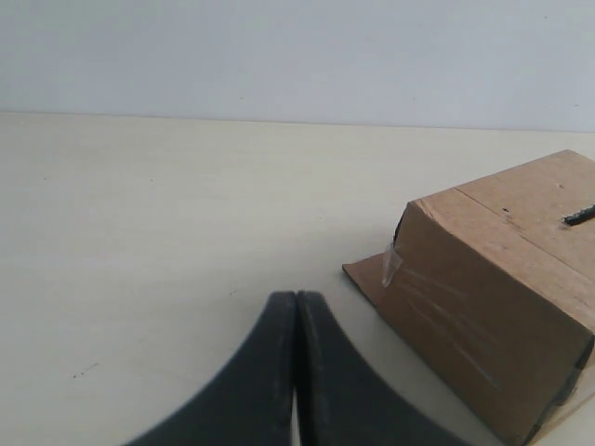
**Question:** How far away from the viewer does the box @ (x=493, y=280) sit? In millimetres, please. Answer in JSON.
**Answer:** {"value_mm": 265}

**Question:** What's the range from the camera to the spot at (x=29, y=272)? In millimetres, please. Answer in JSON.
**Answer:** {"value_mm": 383}

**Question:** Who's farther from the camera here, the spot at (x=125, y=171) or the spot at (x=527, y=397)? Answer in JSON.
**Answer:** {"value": "spot at (x=125, y=171)"}

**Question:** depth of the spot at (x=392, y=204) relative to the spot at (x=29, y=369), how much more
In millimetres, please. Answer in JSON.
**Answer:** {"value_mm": 198}

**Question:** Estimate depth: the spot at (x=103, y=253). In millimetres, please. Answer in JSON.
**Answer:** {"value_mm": 409}

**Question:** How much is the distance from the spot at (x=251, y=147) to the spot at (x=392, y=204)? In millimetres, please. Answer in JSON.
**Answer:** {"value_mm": 206}

